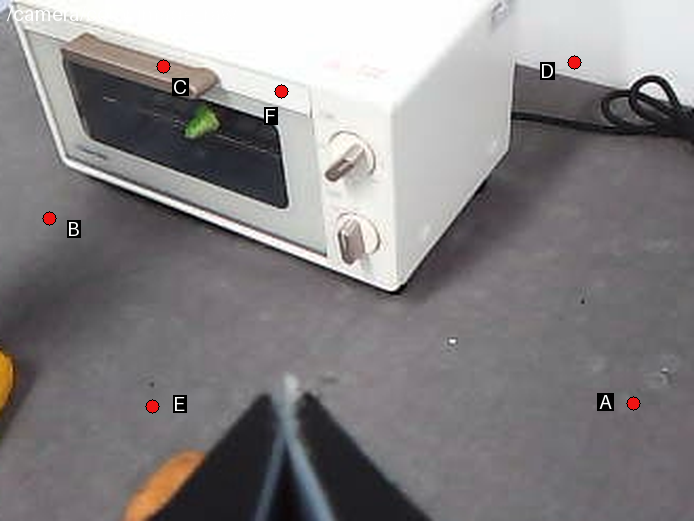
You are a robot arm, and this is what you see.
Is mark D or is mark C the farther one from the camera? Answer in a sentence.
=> When mark D and mark C are compared by camera distance, the farther is mark D.
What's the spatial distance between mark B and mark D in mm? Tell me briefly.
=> Mark B and mark D are 532mm apart.
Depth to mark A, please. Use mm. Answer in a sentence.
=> The estimated depth of mark A from the camera is 684mm.
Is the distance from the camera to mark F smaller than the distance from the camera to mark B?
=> Yes.
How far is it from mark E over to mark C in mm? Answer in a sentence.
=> The segment joining mark E and mark C has a length of 253mm.
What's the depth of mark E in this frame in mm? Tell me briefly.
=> The range from the camera to mark E is 700mm.
